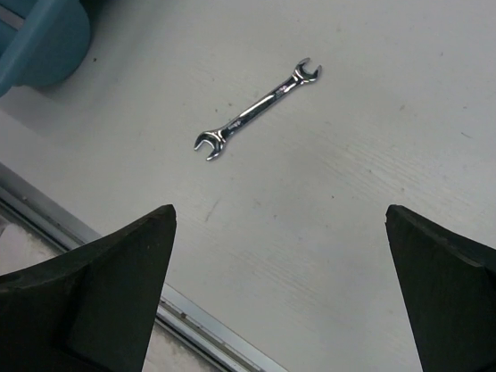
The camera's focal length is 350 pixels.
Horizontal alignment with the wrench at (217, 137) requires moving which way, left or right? left
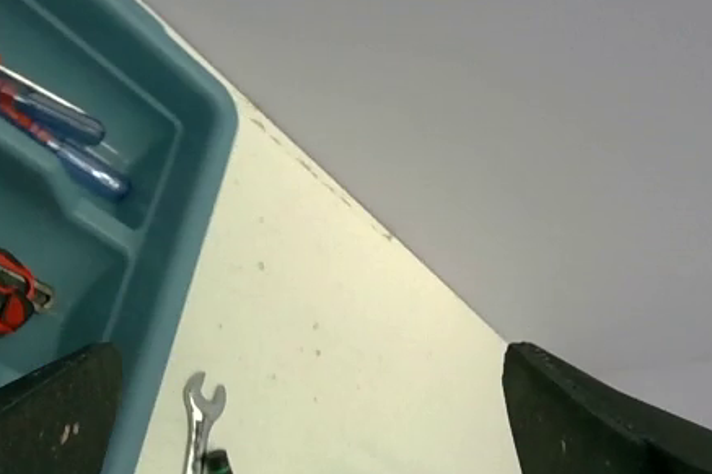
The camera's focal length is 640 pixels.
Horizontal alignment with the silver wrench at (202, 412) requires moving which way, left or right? left
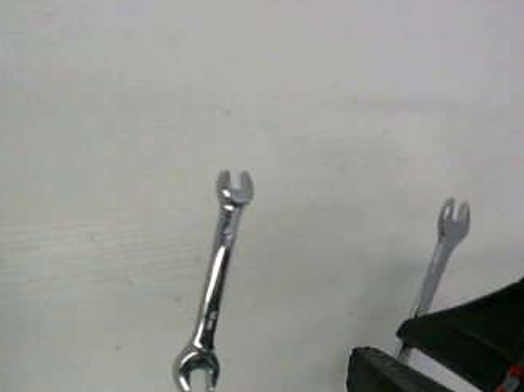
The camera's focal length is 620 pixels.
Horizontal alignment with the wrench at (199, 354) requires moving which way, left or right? right
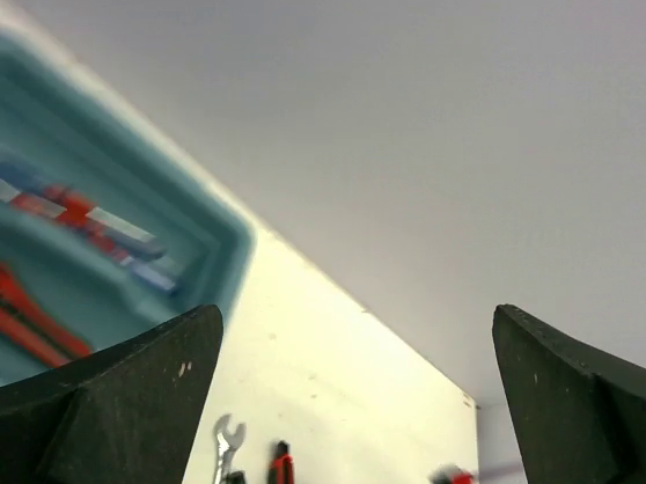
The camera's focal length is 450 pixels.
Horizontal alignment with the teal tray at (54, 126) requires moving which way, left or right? left
